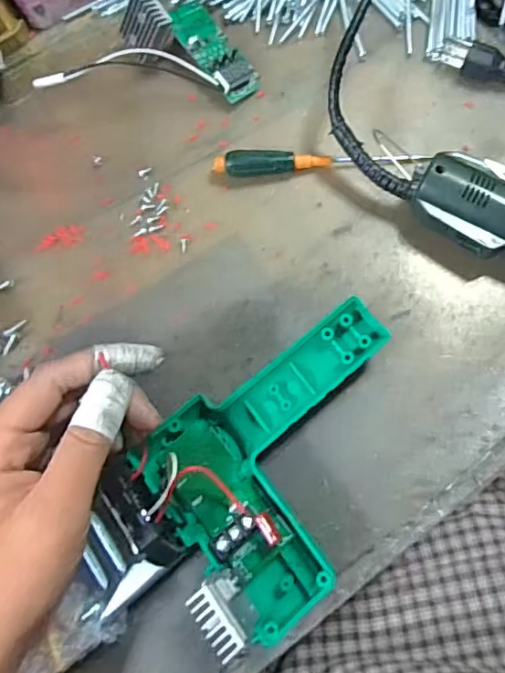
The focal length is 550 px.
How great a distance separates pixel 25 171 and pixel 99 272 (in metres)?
0.10

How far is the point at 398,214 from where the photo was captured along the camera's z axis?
34.3 centimetres

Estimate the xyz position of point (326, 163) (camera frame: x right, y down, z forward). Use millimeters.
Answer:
(52, -120, 354)

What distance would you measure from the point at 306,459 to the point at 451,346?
4.29 inches

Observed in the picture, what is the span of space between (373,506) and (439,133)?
0.800ft

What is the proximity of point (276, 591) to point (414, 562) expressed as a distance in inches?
7.15

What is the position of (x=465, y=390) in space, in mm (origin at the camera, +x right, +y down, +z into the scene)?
(127, 28, 317)

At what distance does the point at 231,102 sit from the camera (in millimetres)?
367

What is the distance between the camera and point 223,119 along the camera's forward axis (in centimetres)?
37.0

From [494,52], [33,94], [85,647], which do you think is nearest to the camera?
[85,647]

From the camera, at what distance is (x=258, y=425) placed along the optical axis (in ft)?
1.03

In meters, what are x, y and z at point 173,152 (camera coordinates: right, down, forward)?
(-0.053, -0.131, 0.372)

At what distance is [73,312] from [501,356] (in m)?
0.27

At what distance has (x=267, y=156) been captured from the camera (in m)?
0.35

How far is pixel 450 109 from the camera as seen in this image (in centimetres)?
35.4

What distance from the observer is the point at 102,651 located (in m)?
0.32

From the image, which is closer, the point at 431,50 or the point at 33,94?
the point at 431,50

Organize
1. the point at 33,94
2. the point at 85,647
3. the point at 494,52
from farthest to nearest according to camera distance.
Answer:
1. the point at 33,94
2. the point at 494,52
3. the point at 85,647

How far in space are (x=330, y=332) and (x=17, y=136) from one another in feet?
0.88

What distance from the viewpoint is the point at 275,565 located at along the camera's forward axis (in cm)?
31.3

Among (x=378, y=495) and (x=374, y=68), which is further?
(x=374, y=68)

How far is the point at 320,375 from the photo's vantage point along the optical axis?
313 mm
